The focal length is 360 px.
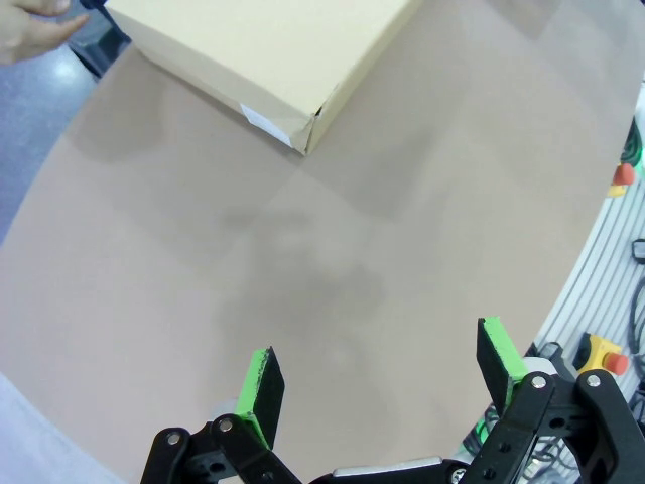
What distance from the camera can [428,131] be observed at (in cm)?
36.9

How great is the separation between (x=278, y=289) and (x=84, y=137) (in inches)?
10.91

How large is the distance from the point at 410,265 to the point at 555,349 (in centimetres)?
35.6

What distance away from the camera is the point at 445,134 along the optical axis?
0.371 meters

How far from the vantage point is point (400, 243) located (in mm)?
371

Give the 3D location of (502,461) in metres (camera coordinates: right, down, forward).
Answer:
(0.037, 0.043, 0.064)

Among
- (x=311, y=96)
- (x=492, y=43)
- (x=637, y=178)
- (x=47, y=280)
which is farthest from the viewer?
(x=637, y=178)

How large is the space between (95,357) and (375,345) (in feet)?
1.018

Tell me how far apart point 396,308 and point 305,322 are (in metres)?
0.095

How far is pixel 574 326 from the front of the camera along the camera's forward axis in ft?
1.770

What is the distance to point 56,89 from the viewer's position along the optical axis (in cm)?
108.9

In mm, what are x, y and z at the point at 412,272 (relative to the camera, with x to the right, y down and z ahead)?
(86, 13, 374)

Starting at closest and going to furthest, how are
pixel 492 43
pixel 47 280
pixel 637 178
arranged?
pixel 47 280 < pixel 492 43 < pixel 637 178

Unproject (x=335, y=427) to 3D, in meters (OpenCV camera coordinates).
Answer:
(0.005, 0.184, 0.374)

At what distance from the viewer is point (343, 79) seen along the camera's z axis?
0.775ft

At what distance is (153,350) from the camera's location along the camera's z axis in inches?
13.58

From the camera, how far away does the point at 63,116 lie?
3.621 feet

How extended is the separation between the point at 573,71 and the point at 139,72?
0.570 meters

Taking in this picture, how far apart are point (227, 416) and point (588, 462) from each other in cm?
10.6

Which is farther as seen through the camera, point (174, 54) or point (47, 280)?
point (47, 280)

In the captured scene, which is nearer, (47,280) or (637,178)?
(47,280)

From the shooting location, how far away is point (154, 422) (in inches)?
13.70
